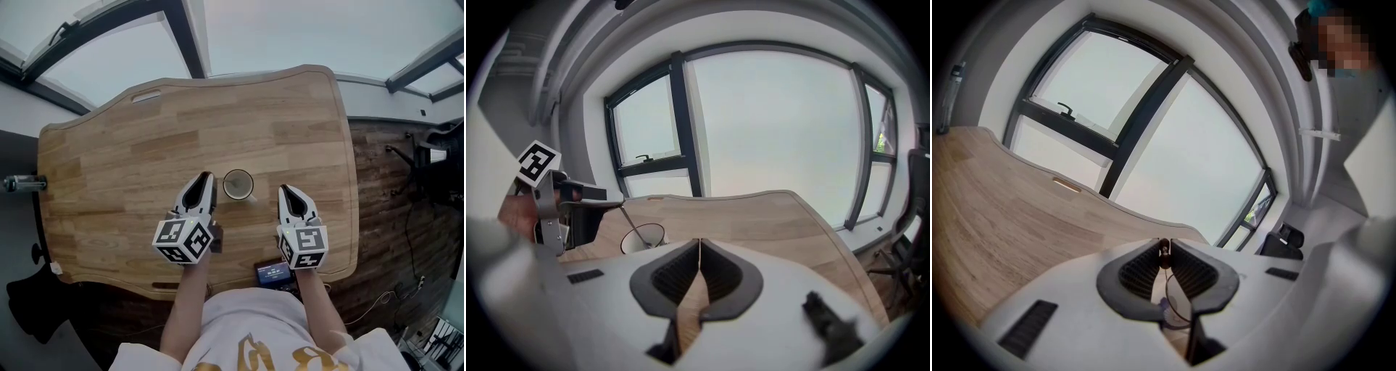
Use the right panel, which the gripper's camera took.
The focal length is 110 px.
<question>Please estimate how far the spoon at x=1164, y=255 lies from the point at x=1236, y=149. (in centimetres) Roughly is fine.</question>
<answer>about 129 centimetres</answer>
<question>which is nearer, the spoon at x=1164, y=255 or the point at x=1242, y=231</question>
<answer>the spoon at x=1164, y=255</answer>
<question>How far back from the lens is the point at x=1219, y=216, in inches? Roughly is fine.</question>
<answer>about 49 inches</answer>
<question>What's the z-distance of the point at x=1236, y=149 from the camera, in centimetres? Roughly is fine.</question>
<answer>about 102 centimetres</answer>
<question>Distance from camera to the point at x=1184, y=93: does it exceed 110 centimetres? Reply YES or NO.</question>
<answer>NO</answer>
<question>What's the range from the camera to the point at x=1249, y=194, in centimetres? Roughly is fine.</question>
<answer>about 134 centimetres</answer>
